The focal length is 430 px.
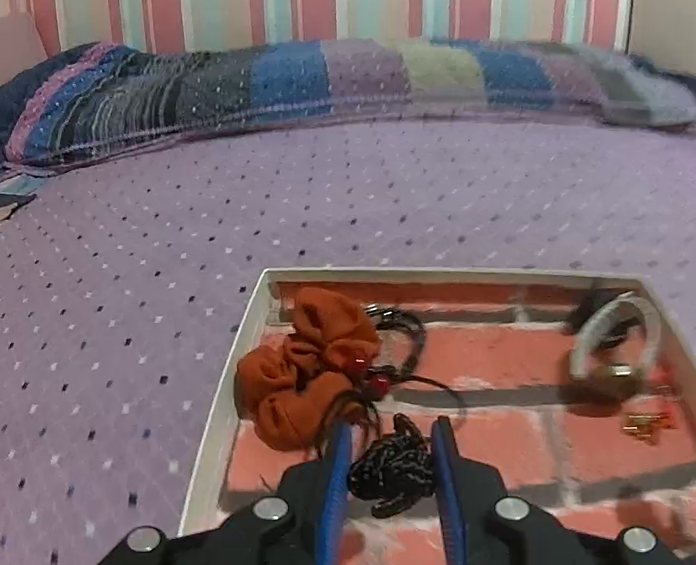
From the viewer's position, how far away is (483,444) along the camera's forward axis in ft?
0.77

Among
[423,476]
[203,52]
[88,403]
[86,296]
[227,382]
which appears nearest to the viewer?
[423,476]

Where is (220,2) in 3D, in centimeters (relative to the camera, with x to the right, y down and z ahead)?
(-45.6, -96.3, 117.9)

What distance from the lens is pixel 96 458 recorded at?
0.24m

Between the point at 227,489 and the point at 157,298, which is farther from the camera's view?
the point at 157,298

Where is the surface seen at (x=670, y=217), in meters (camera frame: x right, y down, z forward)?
(0.448, -0.103, 0.467)

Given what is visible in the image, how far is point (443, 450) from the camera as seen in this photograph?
0.10 m

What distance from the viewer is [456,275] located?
33.0 centimetres

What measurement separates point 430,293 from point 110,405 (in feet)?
0.89

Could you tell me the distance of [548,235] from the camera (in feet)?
1.40

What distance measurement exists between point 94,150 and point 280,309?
759 mm

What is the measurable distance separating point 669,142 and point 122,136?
1.26m

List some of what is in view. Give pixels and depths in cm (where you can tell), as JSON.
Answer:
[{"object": "tray", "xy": [223, 417], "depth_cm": 23.9}, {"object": "corded necklace", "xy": [393, 473]}]

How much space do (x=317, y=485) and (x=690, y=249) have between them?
1.766 feet

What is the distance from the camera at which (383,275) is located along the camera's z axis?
335 millimetres

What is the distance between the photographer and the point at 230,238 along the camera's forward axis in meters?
0.46

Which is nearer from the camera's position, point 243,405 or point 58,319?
point 243,405

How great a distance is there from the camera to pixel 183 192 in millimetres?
596
